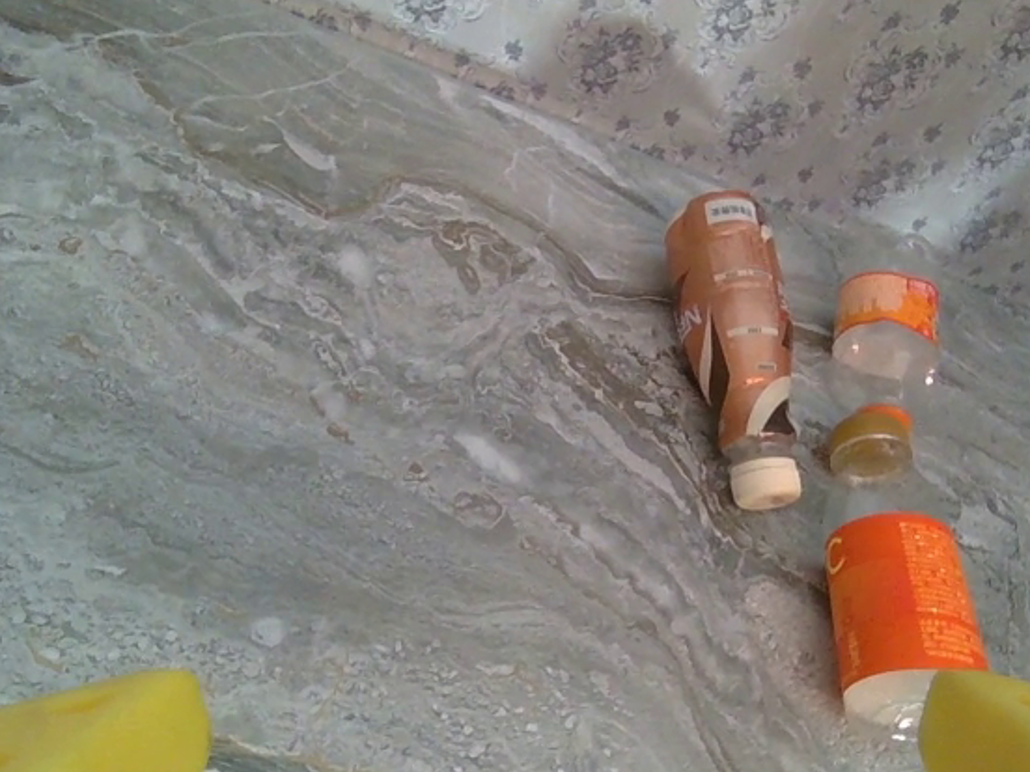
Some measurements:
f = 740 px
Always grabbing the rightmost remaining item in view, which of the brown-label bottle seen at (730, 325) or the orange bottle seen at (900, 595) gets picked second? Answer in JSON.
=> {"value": "the brown-label bottle"}
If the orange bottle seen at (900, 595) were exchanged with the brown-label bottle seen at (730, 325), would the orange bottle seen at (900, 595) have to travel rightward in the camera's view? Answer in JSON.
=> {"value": "no"}
